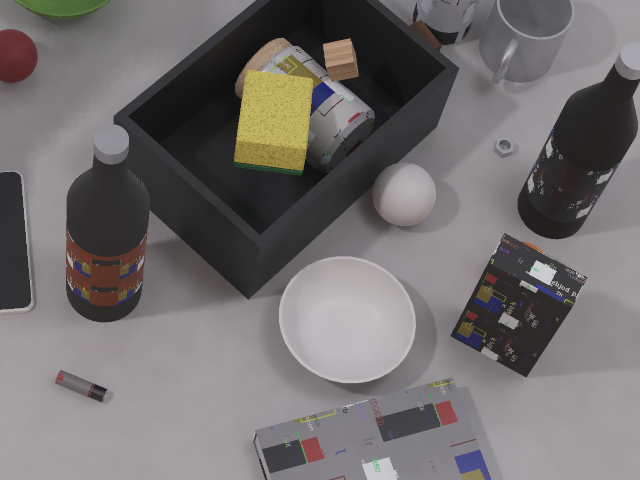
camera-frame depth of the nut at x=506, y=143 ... 1.8 m
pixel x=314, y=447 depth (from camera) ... 1.6 m
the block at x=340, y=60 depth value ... 1.7 m
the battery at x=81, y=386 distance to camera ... 1.6 m
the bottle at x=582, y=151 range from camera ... 1.6 m
